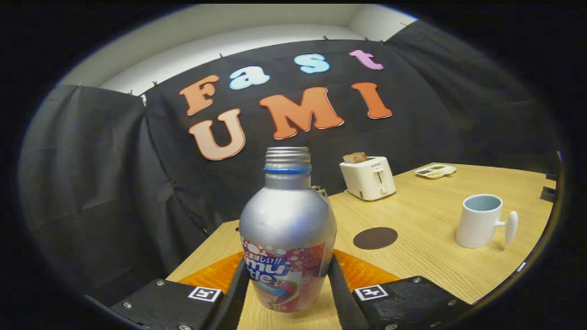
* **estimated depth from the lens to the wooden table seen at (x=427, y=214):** 348mm.
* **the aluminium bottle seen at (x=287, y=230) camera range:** 89mm.
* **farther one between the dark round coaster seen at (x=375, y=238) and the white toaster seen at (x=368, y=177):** The white toaster.
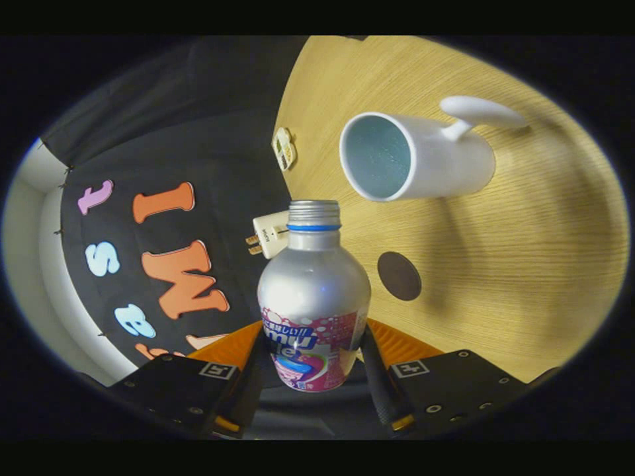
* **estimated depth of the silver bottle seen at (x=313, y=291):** 91mm.
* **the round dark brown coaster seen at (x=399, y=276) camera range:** 295mm.
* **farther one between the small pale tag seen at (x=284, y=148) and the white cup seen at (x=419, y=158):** The small pale tag.
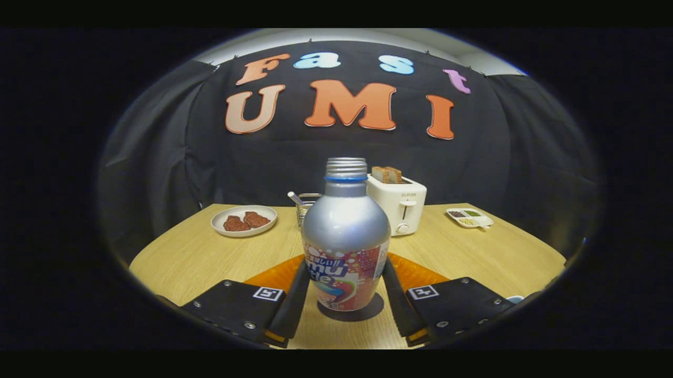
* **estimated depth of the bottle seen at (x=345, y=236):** 92mm.
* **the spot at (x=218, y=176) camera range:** 664mm.
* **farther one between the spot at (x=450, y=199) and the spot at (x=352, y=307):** The spot at (x=450, y=199).
